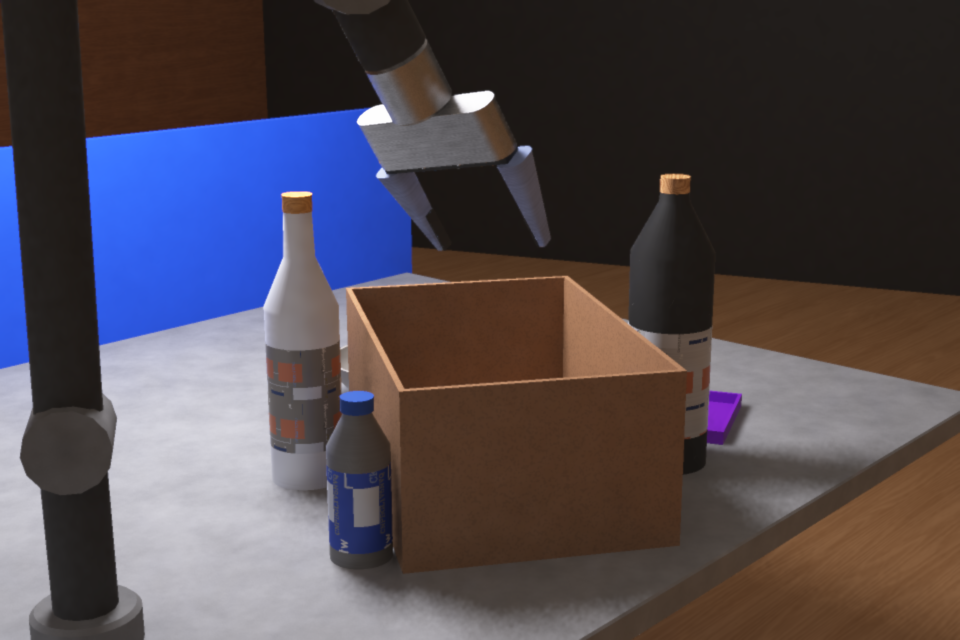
1. Give me the depth of the bottle located at (359, 486).
a) 2.00 meters
b) 1.13 meters
c) 0.64 meters
d) 0.36 meters
b
2. 1 meter — is the spot at (334, 173) closer than that to the camera?
a) Yes
b) No
b
3. Give me the depth of the spot at (285, 366).
a) 1.30 meters
b) 2.44 meters
a
4. Find out if the spot at (554, 530) is farther than 2 meters from the camera
a) No
b) Yes
a
5. Give the depth of the spot at (435, 173) relative to the camera.
a) 9.84 meters
b) 5.26 meters
b
6. Estimate depth: the spot at (653, 268).
a) 2.49 meters
b) 0.37 meters
c) 0.69 meters
d) 1.31 meters
d
